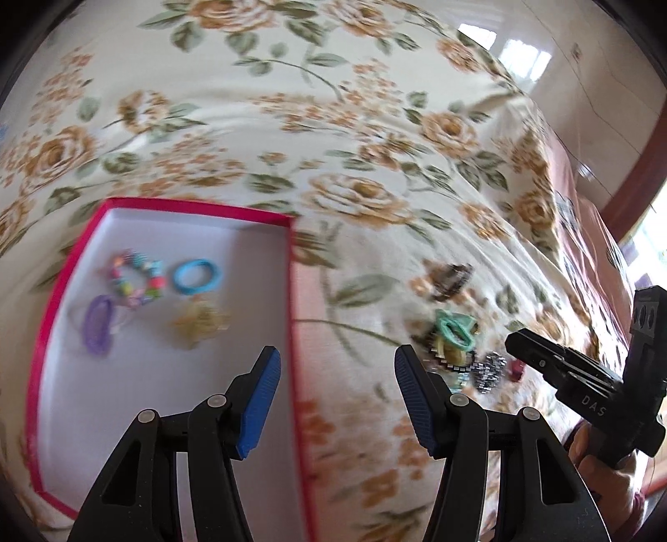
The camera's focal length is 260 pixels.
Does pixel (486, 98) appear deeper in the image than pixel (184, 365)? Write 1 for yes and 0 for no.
1
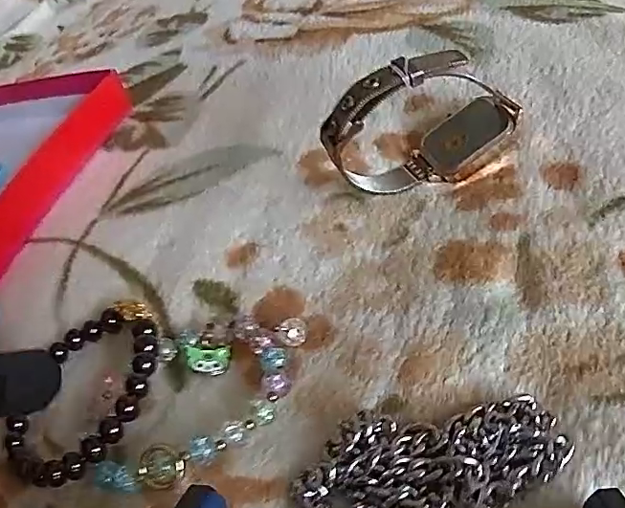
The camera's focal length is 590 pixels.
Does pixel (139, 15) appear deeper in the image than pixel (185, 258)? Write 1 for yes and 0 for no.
1
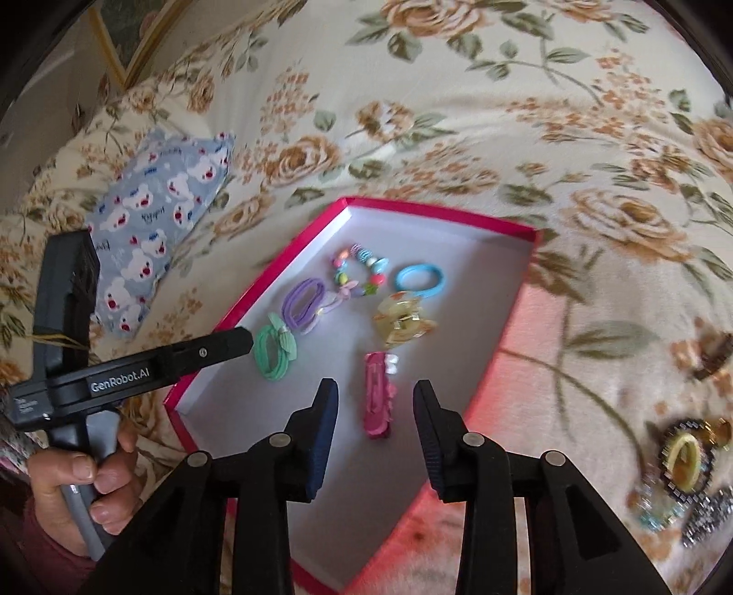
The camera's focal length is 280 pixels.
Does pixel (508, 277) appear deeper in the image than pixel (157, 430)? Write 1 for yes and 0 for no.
0
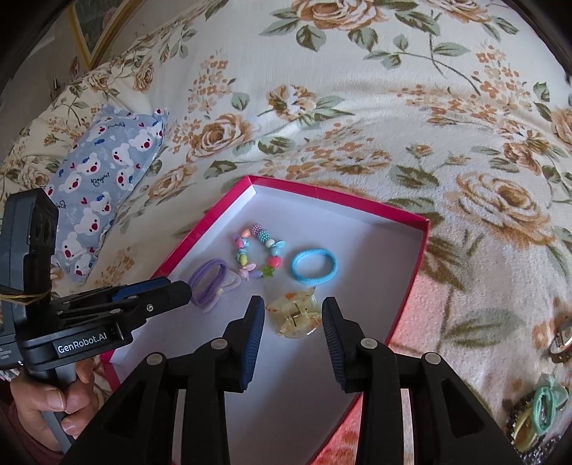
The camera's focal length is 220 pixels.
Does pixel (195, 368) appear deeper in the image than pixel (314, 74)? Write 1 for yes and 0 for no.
0
